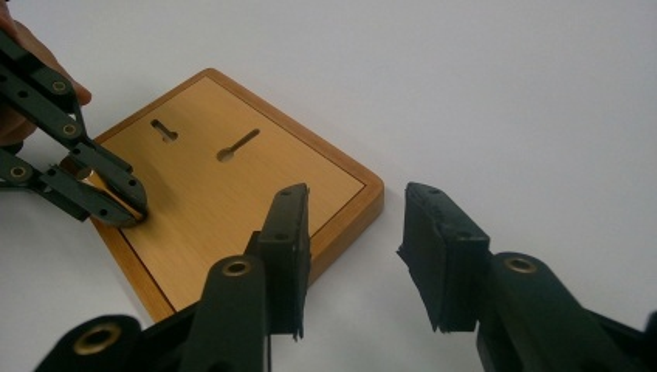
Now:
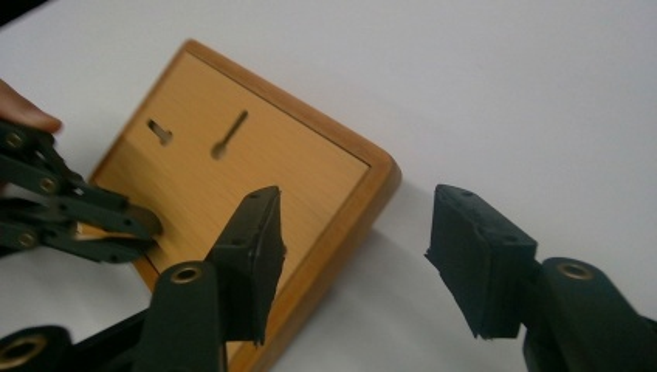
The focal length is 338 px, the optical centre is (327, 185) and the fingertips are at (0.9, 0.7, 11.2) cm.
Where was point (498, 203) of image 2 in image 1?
[462, 201]
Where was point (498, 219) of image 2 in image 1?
[458, 215]
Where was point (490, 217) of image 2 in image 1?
[450, 214]
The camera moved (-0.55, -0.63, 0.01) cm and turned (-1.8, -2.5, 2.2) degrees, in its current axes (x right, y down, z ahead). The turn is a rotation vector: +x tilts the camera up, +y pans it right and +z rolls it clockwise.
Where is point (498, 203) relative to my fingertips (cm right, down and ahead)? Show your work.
Same point in image 1: (462, 201)
Lens distortion: small, but the point shifts too little to triangulate reliably
Depth ≈ 17.9 cm
Right of the camera = (x − centre x) × depth / focal length = (498 − 327) × 17.9 / 338 = 9.1 cm
Down from the camera = (y − centre y) × depth / focal length = (203 − 185) × 17.9 / 338 = 1.0 cm
From the fingertips = (right, down, depth) − fingertips = (9.1, 1.0, 17.9) − (0.9, 0.7, 11.2) = (8.2, 0.3, 6.7) cm
Would closing now pinch that exact spot? no
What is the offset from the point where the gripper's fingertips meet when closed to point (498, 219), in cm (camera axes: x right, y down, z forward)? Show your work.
Same point in image 1: (458, 215)
Lens distortion: small
Corrected for the turn = (458, 215) rotated by (1.8, 2.5, -2.2) degrees = (476, 199)
Parallax in x = 476 − 498 = -22 px
Pixels from centre = 476 − 327 = 149 px
Depth = (focal length × move right − pixels from centre × move ahead) / parallax = (338 × (-0.55) − 149 × 0.01) / (-22) = (-185.9 − 1.49) / (-22) = -187.39 / (-22) = 8.5 cm
Right of the camera = (x − centre x) × depth / focal length = (498 − 327) × 8.5 / 338 = 4.3 cm
Down from the camera = (y − centre y) × depth / focal length = (219 − 185) × 8.5 / 338 = 0.9 cm
From the fingertips = (right, down, depth) − fingertips = (4.3, 0.9, 8.5) − (0.9, 0.7, 11.2) = (3.4, 0.2, -2.7) cm
Would closing now pinch that exact spot? maybe
